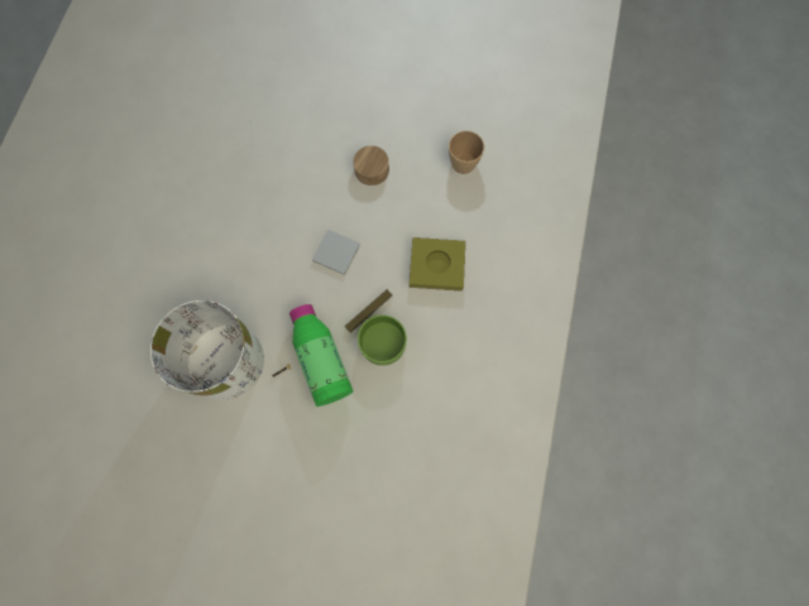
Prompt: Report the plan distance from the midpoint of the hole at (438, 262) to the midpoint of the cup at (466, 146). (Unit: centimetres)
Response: 15.4

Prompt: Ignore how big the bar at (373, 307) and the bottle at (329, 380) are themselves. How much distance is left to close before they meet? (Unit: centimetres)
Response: 2.1

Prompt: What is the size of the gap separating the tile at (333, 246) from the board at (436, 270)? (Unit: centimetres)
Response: 6.8

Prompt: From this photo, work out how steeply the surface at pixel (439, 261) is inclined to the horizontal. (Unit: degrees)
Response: 1

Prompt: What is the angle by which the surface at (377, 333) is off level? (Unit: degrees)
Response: 0

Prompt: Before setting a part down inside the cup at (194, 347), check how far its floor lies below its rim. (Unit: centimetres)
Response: 9.8

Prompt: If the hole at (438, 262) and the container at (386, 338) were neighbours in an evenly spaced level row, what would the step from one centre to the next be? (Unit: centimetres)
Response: 12.4

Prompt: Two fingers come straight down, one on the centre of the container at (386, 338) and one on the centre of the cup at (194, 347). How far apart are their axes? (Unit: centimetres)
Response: 19.5

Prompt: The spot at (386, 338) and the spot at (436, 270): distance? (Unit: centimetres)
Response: 10.9

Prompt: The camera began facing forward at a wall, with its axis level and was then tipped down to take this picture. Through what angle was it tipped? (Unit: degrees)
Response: 74

